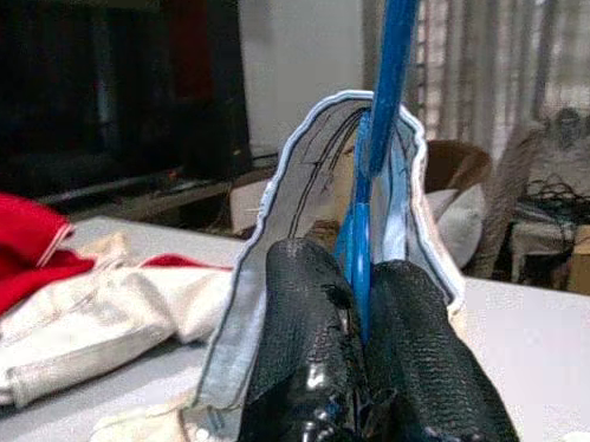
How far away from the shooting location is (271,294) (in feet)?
0.26

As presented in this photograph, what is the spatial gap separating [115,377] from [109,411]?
6.1cm

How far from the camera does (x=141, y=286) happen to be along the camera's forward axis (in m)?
0.55

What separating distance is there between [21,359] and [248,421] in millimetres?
509

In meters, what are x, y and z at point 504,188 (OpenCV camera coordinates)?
(0.552, -0.086, 1.239)

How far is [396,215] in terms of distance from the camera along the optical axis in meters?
0.12

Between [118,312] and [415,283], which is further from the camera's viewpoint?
[118,312]

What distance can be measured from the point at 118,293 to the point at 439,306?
0.52 meters

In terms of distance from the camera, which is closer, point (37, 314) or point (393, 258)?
point (393, 258)

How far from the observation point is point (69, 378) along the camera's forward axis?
0.49 m

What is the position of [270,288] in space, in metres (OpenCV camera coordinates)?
(-0.004, 0.011, 0.081)

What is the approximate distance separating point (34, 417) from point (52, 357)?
2.26 inches

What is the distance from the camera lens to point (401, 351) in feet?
0.22

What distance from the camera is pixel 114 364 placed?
51.9 cm

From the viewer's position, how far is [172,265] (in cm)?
71.8

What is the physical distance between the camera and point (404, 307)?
0.08 m

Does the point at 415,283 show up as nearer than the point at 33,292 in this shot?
Yes

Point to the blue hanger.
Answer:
(382, 92)
